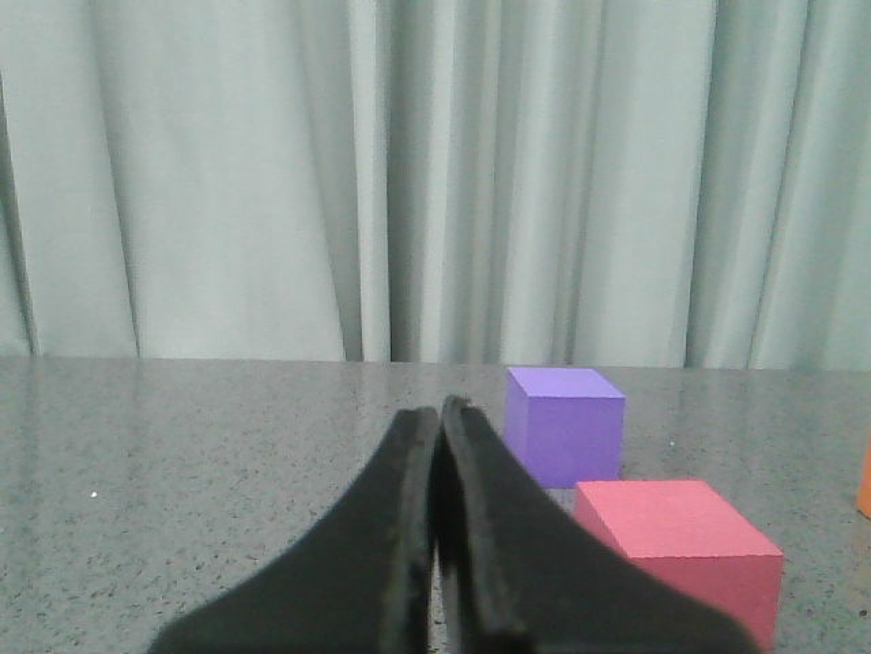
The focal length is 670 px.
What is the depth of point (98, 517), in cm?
36.1
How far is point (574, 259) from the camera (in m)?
0.70
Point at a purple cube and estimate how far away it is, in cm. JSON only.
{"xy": [564, 412], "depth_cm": 40.4}
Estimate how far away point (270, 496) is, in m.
0.39
